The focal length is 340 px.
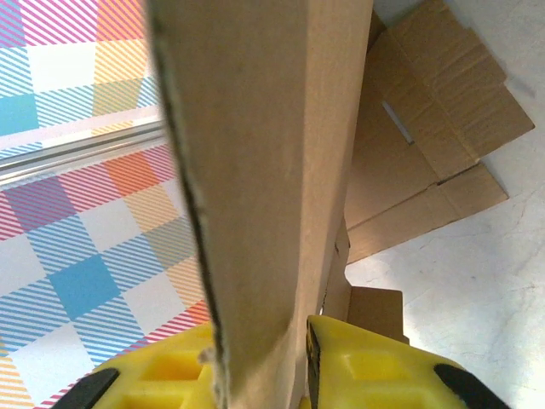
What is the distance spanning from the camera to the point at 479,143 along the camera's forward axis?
305mm

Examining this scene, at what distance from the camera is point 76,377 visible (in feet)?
1.73

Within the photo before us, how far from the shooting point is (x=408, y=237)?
0.42 metres

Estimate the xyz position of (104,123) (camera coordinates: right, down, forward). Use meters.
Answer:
(-0.324, -0.161, 0.656)

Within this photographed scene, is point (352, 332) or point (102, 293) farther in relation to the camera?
point (102, 293)

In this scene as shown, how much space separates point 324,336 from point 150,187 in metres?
0.70

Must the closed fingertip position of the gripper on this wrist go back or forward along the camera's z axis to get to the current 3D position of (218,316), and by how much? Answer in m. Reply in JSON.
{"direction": "back", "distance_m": 0.047}

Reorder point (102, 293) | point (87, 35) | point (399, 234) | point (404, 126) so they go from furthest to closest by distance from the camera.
1. point (102, 293)
2. point (87, 35)
3. point (399, 234)
4. point (404, 126)

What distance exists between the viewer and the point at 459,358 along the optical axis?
43.2cm

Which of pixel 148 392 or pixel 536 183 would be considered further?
pixel 536 183

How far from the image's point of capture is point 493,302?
1.220 feet

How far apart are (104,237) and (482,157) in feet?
2.02

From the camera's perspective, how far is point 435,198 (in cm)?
37.2

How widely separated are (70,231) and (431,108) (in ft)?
2.01

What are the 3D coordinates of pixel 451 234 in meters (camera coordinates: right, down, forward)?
(0.208, 0.033, 0.378)

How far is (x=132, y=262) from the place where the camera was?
638 millimetres

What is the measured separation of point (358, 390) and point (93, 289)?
63.4 centimetres

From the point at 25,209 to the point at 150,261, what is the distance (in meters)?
0.23

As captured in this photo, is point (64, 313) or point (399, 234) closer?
point (399, 234)

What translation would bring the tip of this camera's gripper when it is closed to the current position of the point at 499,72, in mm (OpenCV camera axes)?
(200, -152, 197)

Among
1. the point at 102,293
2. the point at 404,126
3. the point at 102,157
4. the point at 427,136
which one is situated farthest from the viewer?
the point at 102,157

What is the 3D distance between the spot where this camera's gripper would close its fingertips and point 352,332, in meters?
0.02

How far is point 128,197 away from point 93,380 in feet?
2.23

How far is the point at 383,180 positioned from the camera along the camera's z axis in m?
0.41

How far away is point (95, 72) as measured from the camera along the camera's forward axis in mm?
528

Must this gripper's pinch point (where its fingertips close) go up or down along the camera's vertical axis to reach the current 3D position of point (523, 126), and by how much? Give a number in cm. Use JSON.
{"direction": "up", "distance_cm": 10.4}

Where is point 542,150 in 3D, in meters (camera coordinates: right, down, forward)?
(0.240, -0.048, 0.290)
